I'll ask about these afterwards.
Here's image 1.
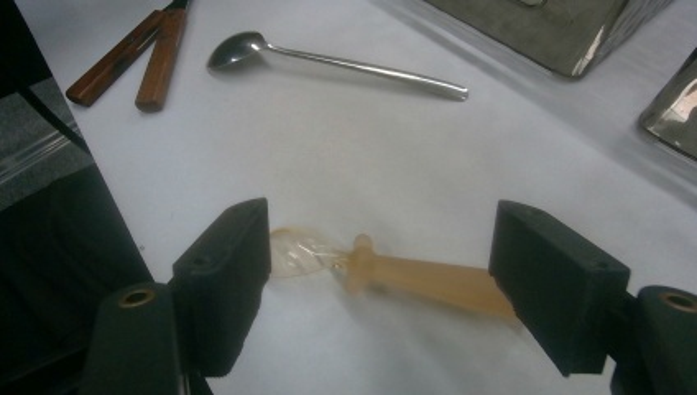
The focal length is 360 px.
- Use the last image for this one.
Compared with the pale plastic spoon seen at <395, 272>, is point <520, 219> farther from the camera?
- no
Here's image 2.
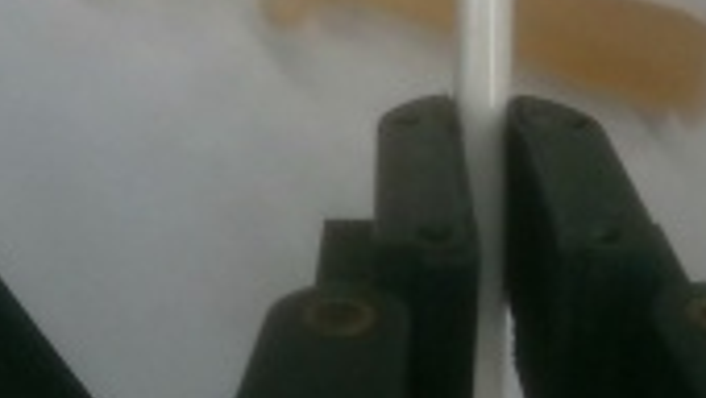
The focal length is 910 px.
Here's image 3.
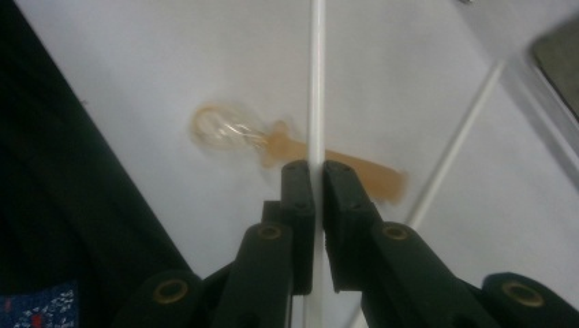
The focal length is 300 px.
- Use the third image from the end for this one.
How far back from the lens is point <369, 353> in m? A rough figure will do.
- Approximately 0.15 meters.
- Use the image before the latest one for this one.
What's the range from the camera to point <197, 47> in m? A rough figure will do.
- 0.17 meters or so.
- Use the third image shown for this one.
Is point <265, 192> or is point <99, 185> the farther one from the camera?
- I think point <99, 185>.
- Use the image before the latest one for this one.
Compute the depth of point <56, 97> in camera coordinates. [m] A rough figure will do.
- Around 0.17 meters.
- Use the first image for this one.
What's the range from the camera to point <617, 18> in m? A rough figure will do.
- 0.17 meters or so.
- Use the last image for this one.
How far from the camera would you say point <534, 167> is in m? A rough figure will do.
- That's 0.18 meters.
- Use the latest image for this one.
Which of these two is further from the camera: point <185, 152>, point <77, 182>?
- It's point <77, 182>.
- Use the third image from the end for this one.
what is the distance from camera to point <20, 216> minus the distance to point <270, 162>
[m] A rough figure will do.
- 0.09 meters.
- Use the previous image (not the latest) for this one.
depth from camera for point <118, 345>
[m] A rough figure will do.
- Approximately 0.17 meters.
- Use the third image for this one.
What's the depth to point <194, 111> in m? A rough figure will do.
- Roughly 0.18 meters from the viewpoint.
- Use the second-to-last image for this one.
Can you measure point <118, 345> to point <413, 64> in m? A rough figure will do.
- Somewhere around 0.08 meters.
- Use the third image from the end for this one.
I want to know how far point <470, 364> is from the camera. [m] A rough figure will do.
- About 0.14 meters.
